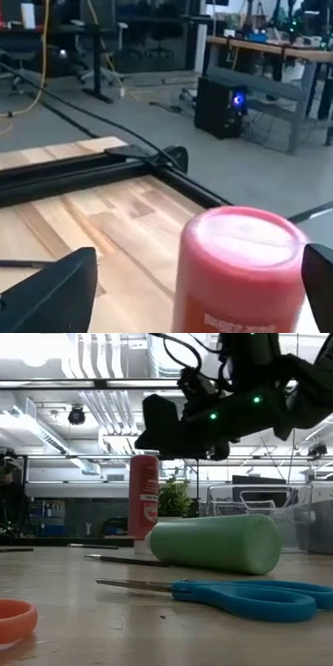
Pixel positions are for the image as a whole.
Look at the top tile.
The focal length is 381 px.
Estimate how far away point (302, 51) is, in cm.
287.5
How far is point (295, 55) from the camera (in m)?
2.894
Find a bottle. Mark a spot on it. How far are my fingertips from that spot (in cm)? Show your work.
Where the fingertips would meet: at (210, 265), depth: about 10.9 cm
Bottle: at (235, 310), depth: about 12.4 cm
Ahead = object depth - fingertip depth = 12.4 - 10.9 = 1.5 cm
Right of the fingertips: about 1.0 cm
Down from the fingertips: about 1.7 cm
Distance = sqrt(ahead^2 + right^2 + down^2) = sqrt(1.5^2 + 1.0^2 + 1.7^2) = 2.5 cm
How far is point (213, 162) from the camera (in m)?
2.880
